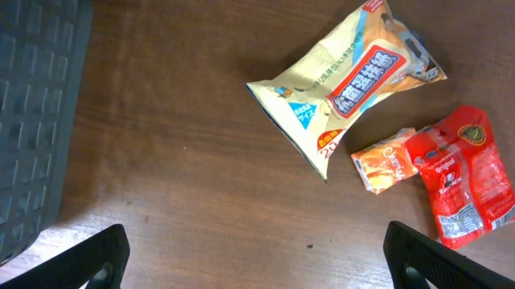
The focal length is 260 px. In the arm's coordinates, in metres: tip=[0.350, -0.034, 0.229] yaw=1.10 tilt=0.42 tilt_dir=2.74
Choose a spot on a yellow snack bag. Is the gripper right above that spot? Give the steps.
Yellow snack bag: at (368, 63)
Where the gripper would land: (262, 166)
Error right in the picture ≈ 0.114 m
Error up in the picture ≈ 0.118 m
Picture right, in the arm's axes = (cos(yaw), sin(yaw)) = (cos(1.10), sin(1.10)) = (0.454, 0.891)
Picture up, in the arm's axes = (-sin(yaw), cos(yaw)) = (-0.891, 0.454)
Move = error right × picture right + error up × picture up = 0.114 × (0.454, 0.891) + 0.118 × (-0.891, 0.454) = (-0.053, 0.155) m
Goal = tip + move = (0.350, -0.034) + (-0.053, 0.155) = (0.297, 0.121) m
Length of the move = √((-0.053)² + 0.155²) = 0.164 m
Lined up (within 0.02 m)? 0.164 ≥ 0.02, so no
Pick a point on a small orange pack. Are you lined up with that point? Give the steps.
Small orange pack: at (385, 167)
Where the gripper would land: (262, 166)
Error right in the picture ≈ 0.141 m
Error up in the picture ≈ 0.005 m
Picture right, in the arm's axes = (cos(yaw), sin(yaw)) = (cos(1.10), sin(1.10)) = (0.454, 0.891)
Picture up, in the arm's axes = (-sin(yaw), cos(yaw)) = (-0.891, 0.454)
Move = error right × picture right + error up × picture up = 0.141 × (0.454, 0.891) + 0.005 × (-0.891, 0.454) = (0.060, 0.128) m
Goal = tip + move = (0.350, -0.034) + (0.060, 0.128) = (0.410, 0.094) m
Length of the move = √(0.060² + 0.128²) = 0.141 m
Lined up (within 0.02 m)? 0.141 ≥ 0.02, so no
